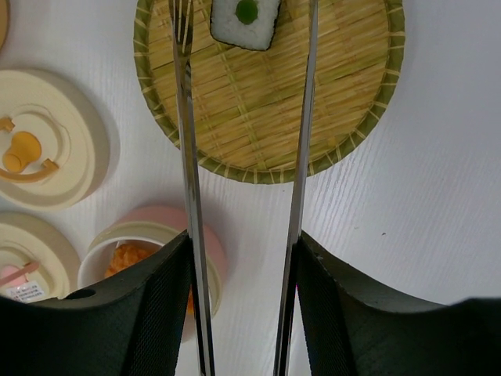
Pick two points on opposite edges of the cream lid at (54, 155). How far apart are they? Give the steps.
Actual size ≈ 11.0 cm
Edges: (54, 75), (54, 209)
Size in the image = 209 - 75 = 134 px
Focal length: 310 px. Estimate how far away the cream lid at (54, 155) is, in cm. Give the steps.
Depth = focal length · actual size / size in the image = 310 · 11.0 / 134 = 25.4 cm
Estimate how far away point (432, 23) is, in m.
0.205
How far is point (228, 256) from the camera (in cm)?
28.4
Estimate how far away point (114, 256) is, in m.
0.242
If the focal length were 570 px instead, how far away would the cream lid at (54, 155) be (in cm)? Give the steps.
Depth = focal length · actual size / size in the image = 570 · 11.0 / 134 = 46.8 cm
